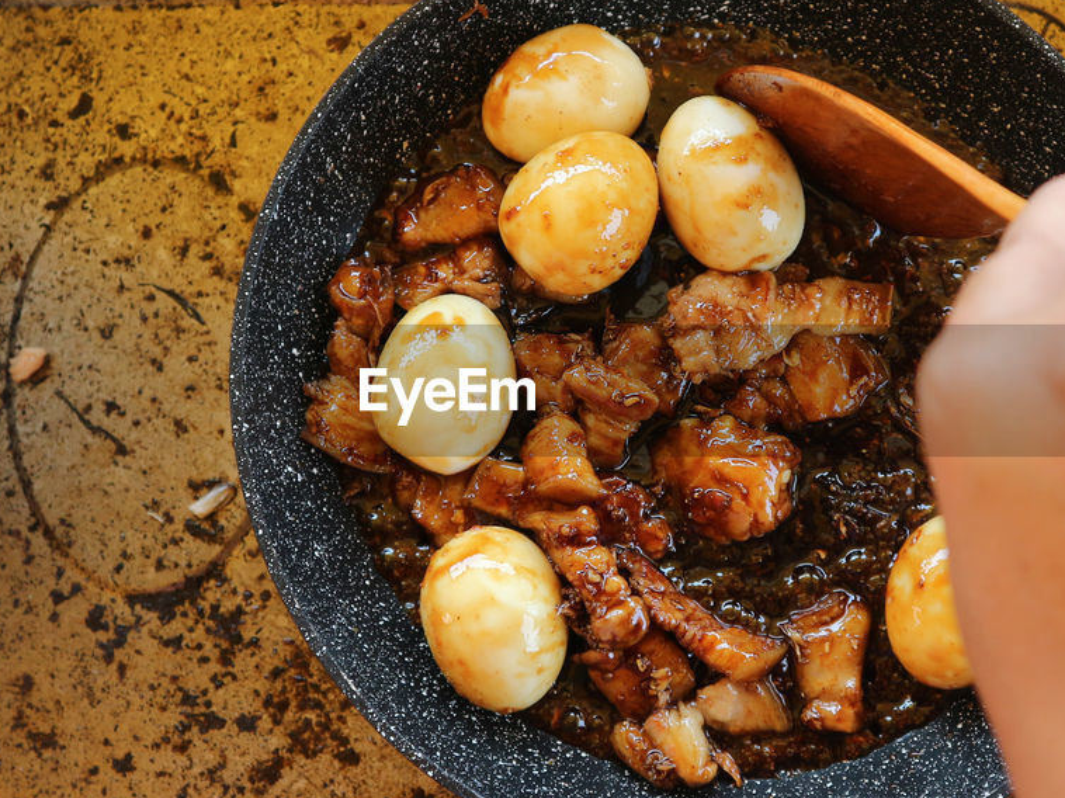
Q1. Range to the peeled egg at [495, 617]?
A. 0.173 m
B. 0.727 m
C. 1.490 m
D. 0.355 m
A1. D

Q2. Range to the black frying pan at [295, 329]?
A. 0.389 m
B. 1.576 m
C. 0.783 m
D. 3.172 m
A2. A

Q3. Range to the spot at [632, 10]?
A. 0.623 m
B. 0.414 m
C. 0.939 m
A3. B

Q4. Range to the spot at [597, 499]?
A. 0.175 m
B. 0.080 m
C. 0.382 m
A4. C

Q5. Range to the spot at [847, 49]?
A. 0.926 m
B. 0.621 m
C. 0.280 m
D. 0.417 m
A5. D

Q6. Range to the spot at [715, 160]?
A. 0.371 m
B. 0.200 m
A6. A

